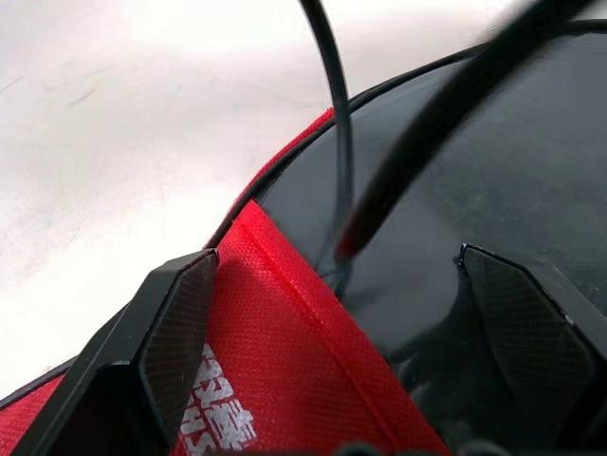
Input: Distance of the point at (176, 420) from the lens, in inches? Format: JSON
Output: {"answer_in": 2.8}
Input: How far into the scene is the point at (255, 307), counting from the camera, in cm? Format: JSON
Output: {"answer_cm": 9.8}
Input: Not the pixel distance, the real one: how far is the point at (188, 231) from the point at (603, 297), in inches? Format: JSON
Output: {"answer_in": 4.9}
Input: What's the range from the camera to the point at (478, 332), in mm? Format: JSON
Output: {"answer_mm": 93}
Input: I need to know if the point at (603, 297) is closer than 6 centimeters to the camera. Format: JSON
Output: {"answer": false}
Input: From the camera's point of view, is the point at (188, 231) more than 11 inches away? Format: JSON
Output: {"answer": false}
